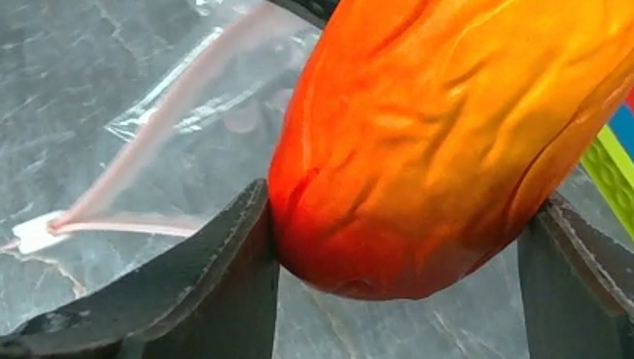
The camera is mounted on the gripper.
How far does the camera sit from the surface at [307, 135]?
Around 0.122 m
the depth at the surface at [94, 138]?
Around 0.404 m
Can you tell me which is farther away, the surface at [174, 345] or the surface at [166, 201]?
The surface at [166, 201]
Checking: how far is the surface at [535, 294] from my camera right now?
Around 0.128 m
How much distance separates the camera from the surface at [318, 98]?
Around 0.120 m
Quick one: depth of the surface at [245, 321]?
Around 0.112 m
I'd like to know the distance between the surface at [166, 201] and the surface at [535, 294].
Around 0.285 m
